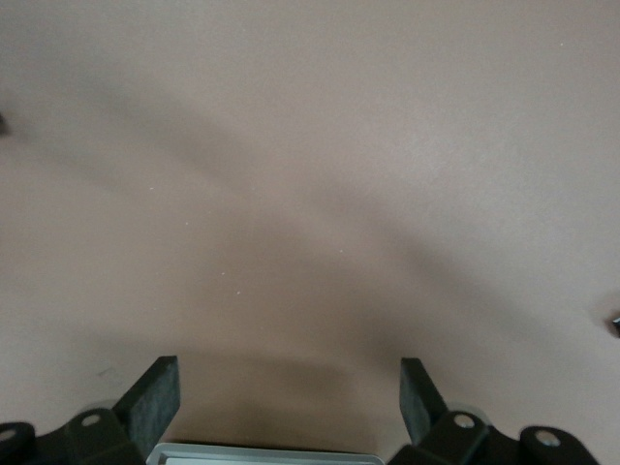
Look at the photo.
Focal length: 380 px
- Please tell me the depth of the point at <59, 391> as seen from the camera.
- 0.406 m
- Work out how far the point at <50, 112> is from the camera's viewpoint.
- 0.300 m
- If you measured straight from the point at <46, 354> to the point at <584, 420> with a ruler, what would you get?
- 0.648 m
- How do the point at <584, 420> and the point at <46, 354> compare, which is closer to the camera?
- The point at <46, 354>
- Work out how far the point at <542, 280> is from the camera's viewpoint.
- 0.399 m
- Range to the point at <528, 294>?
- 0.404 m
